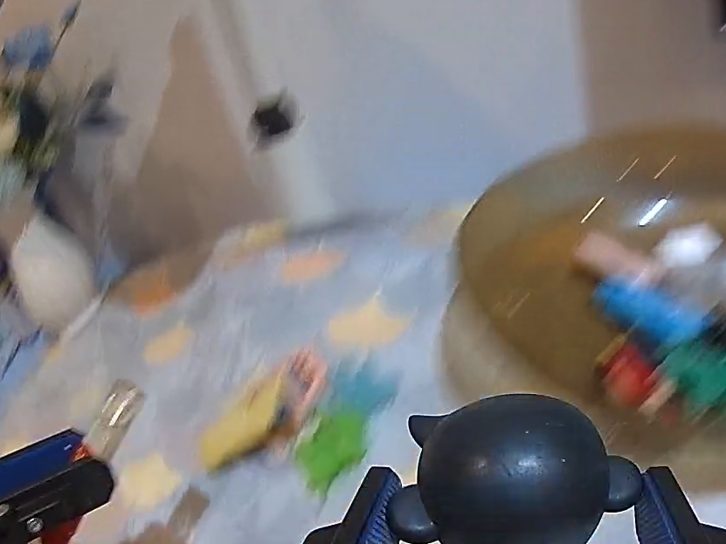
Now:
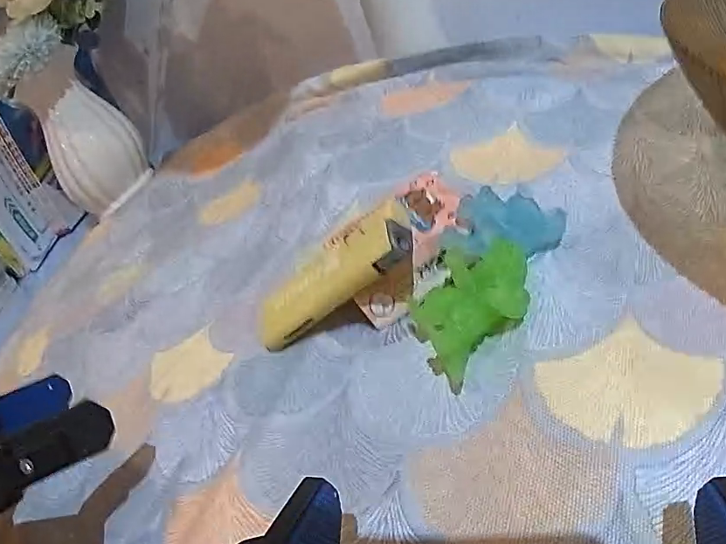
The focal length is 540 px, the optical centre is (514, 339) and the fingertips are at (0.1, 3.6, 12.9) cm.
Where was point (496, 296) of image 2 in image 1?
[340, 449]
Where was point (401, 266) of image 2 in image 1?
[289, 419]
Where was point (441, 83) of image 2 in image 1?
[326, 252]
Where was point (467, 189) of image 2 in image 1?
[334, 358]
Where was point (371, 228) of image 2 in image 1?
[270, 388]
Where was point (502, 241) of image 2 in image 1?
[349, 404]
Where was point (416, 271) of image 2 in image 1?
[298, 422]
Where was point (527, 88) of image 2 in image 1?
[388, 259]
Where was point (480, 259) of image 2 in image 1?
[332, 421]
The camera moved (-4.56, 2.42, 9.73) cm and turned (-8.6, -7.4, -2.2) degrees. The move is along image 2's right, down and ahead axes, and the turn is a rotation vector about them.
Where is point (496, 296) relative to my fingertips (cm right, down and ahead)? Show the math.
Match in image 1: (340, 449)
Lens distortion: too large to triangulate
Depth by eye ~ 17.2 cm
Right of the camera = (x - centre x) * depth / focal length = (496 - 514) * 17.2 / 540 = -0.6 cm
Down from the camera = (y - centre y) * depth / focal length = (296 - 339) * 17.2 / 540 = -1.4 cm
Offset = (right, down, depth) - fingertips = (-0.6, -1.4, 17.2) - (0.1, 3.6, 12.9) = (-0.7, -5.0, 4.3) cm
Would closing now pinch that exact spot? no
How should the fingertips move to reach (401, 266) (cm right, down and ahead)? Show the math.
Match in image 1: (289, 419)
Lens distortion: too large to triangulate
Depth by eye ~ 18.9 cm
Right of the camera = (x - centre x) * depth / focal length = (401 - 514) * 18.9 / 540 = -4.0 cm
Down from the camera = (y - centre y) * depth / focal length = (266 - 339) * 18.9 / 540 = -2.6 cm
Offset = (right, down, depth) - fingertips = (-4.0, -2.6, 18.9) - (0.1, 3.6, 12.9) = (-4.1, -6.2, 6.0) cm
Would closing now pinch that exact spot? no
